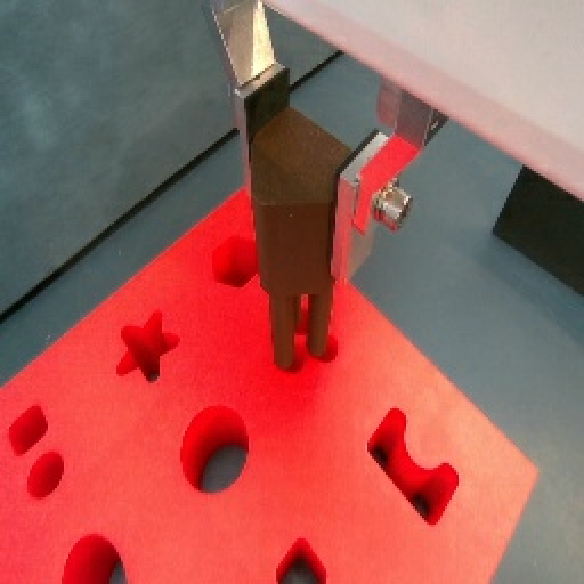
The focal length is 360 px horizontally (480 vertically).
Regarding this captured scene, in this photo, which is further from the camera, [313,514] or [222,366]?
[222,366]

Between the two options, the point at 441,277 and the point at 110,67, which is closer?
the point at 441,277

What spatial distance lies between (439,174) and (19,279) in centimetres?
38.3

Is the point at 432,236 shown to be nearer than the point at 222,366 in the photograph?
No

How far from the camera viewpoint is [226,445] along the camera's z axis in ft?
0.76

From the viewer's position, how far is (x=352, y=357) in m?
0.21

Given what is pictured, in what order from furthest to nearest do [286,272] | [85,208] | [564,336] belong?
[85,208] → [564,336] → [286,272]

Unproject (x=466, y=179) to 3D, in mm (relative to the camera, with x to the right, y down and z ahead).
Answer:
(178, -83, 347)

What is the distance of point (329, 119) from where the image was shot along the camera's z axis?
1.296ft

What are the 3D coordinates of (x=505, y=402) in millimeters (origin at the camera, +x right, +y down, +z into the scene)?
(152, 58, 244)

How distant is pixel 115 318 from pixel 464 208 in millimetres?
302

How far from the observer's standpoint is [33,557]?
16.5cm

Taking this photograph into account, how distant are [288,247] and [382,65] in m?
0.06

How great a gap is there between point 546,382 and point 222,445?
0.750 ft

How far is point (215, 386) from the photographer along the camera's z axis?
20.2cm

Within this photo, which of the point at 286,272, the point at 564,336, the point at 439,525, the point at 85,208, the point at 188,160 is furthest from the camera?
the point at 188,160

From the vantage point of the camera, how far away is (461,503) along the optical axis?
17.2 centimetres

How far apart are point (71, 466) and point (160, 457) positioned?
4.6 centimetres

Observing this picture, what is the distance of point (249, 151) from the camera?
137 millimetres

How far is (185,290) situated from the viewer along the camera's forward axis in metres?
0.23

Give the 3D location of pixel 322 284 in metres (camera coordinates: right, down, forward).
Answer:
(0.015, -0.002, 0.147)

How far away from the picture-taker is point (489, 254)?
30.4 cm

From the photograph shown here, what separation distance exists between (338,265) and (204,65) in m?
0.30
